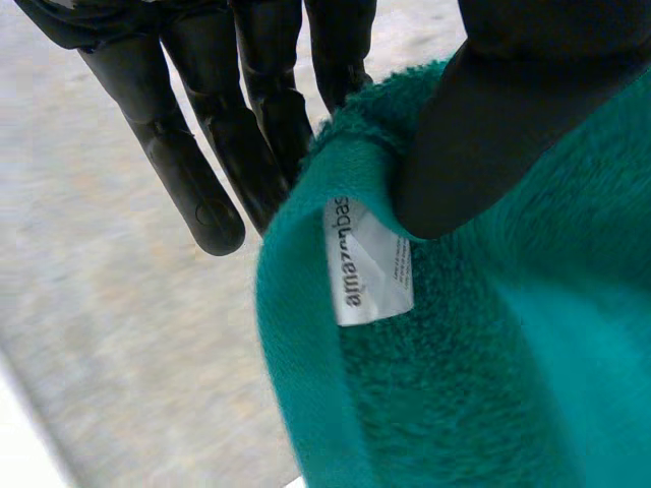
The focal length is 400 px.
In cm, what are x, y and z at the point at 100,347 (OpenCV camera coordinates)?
(-35.1, 15.5, 61.4)

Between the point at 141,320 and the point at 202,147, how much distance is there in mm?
298

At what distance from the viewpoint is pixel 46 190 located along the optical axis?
616 millimetres

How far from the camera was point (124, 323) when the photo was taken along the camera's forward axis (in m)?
0.62

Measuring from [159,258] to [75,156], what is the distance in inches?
8.20

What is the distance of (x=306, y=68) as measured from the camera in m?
0.72

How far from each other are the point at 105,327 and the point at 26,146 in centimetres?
30.7

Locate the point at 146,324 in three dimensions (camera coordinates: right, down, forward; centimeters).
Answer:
(-28.4, 12.3, 63.0)

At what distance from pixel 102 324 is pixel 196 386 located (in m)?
0.18

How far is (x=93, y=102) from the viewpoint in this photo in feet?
2.10

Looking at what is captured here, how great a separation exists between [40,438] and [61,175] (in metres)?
0.39

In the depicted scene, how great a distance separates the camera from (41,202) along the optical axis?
613 mm

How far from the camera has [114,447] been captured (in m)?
0.61

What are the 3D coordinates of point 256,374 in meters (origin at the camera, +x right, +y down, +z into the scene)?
(-0.115, 0.210, 0.657)

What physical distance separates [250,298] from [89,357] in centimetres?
26.0

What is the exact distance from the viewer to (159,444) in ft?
2.03

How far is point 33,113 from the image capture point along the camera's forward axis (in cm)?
62.1

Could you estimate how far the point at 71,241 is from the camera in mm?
618
